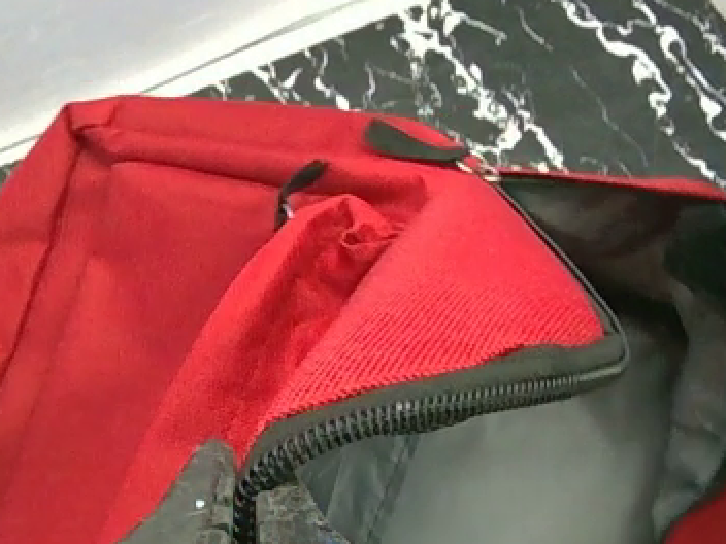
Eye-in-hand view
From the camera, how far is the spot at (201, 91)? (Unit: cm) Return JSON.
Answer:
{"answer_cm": 71.9}
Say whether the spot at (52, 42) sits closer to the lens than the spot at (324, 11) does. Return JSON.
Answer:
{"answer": true}
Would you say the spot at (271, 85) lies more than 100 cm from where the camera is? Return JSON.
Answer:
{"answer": false}
